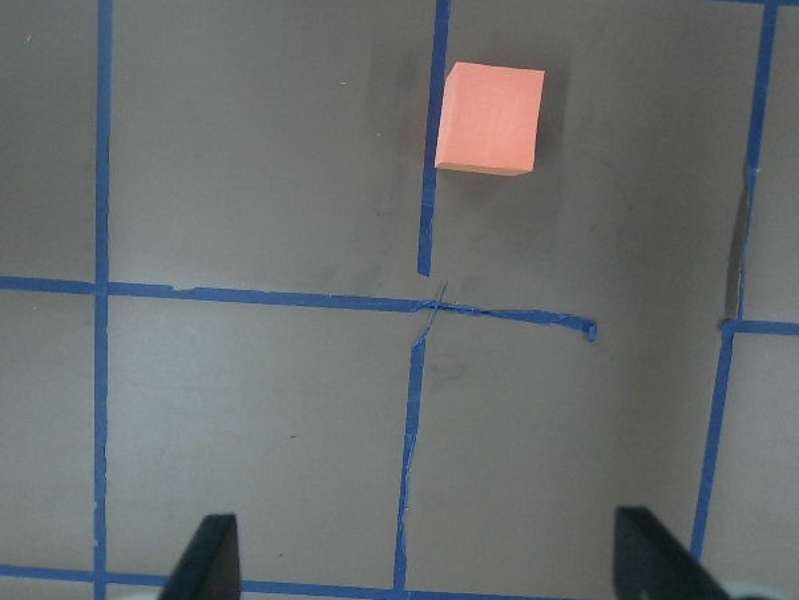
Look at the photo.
**Question:** Which vertical adjustment, up or down in the camera picture, aims the jaws straight at the orange block?
**Answer:** Up

**Question:** Right or left: which way to slide the gripper toward the orange block?
**Answer:** Right

**Question:** I want to know how far the orange block is from the camera. I need it in m.
**Answer:** 0.395 metres

